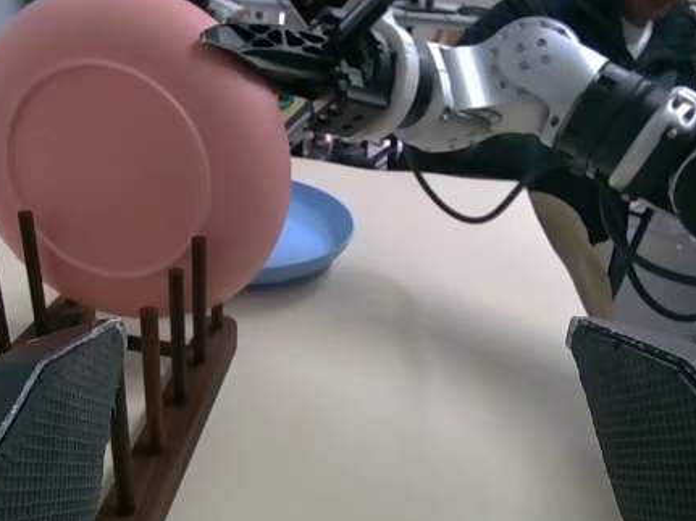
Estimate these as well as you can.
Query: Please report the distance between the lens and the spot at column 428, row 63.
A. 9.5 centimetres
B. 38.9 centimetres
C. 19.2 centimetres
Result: B
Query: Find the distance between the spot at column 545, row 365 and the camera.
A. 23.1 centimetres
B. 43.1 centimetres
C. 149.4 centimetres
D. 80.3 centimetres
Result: B
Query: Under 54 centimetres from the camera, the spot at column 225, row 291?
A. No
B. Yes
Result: B
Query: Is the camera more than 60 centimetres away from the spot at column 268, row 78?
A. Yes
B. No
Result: B
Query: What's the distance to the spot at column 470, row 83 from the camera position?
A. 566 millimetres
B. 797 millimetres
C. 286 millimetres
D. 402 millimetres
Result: D
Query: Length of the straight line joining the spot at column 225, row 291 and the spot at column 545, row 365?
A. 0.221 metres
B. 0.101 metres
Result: A
